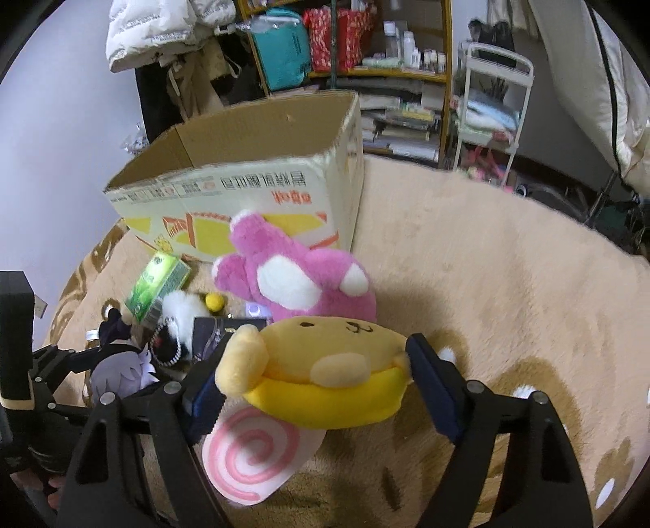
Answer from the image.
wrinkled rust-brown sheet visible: false
the tan rug near column 507, row 264 z distance from camera: 0.195 metres
open cardboard box (x, y): column 243, row 186
pixel of the yellow dog plush: column 325, row 349
